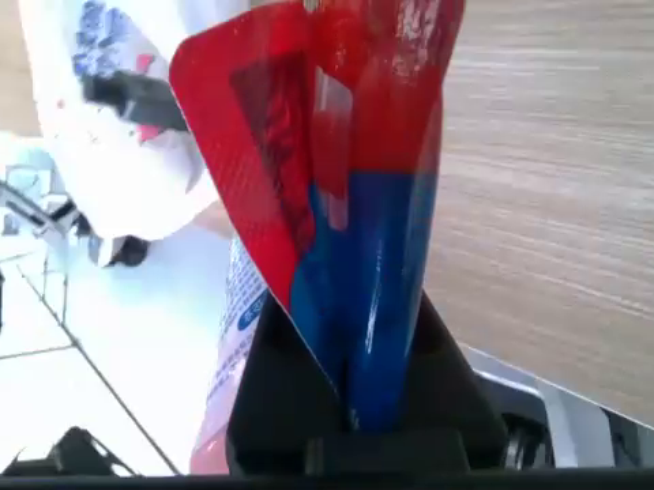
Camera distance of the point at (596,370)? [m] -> Approx. 0.282 m.
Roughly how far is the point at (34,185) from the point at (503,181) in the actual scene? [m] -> Approx. 3.255 m.
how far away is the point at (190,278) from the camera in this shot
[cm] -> Approx. 190.4 cm.
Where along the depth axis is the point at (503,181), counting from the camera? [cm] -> Approx. 31.7 cm.
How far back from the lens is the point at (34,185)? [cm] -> Approx. 281.2 cm.
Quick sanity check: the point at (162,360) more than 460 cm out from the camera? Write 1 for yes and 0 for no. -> 0
